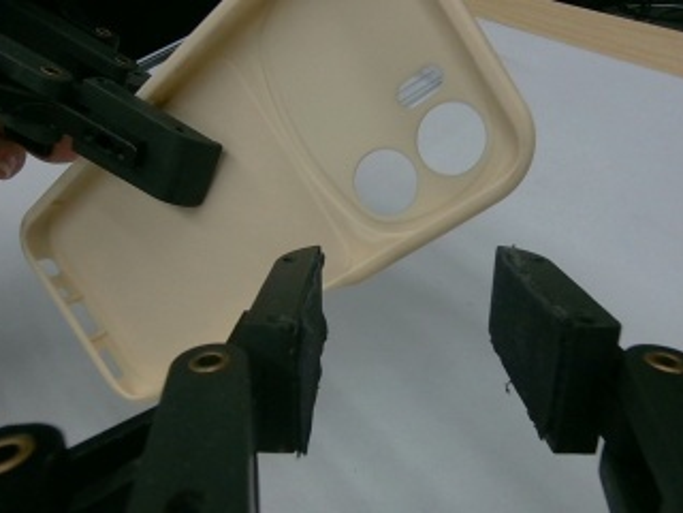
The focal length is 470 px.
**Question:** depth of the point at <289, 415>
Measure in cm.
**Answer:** 7.4 cm

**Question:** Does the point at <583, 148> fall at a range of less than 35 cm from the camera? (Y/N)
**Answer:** Y

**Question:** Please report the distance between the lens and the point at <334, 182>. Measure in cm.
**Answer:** 13.1 cm

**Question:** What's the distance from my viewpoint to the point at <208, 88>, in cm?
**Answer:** 14.1 cm

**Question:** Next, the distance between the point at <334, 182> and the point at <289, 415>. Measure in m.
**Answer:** 0.074 m

